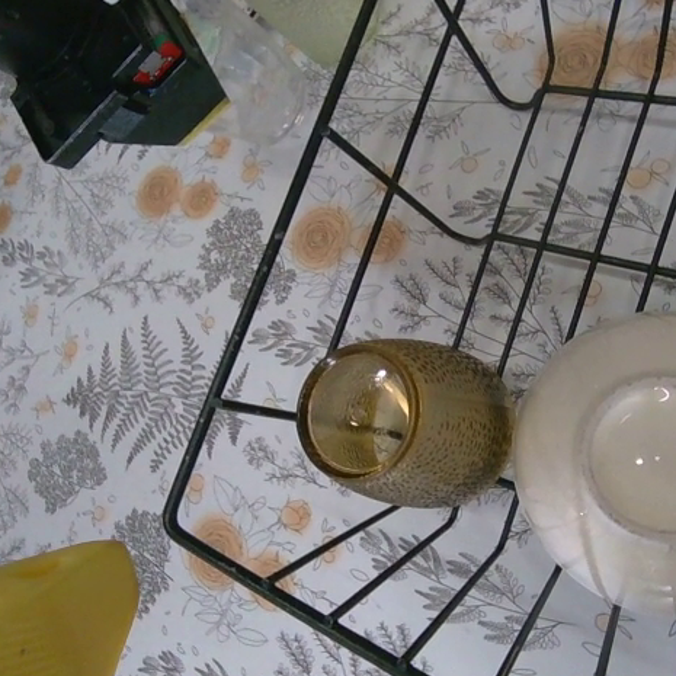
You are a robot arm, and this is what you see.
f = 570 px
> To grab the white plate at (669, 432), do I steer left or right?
right
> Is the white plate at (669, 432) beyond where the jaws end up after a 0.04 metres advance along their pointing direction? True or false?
True.
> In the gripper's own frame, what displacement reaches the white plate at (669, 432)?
0.076 metres right, then 0.022 metres down, then 0.071 metres forward.
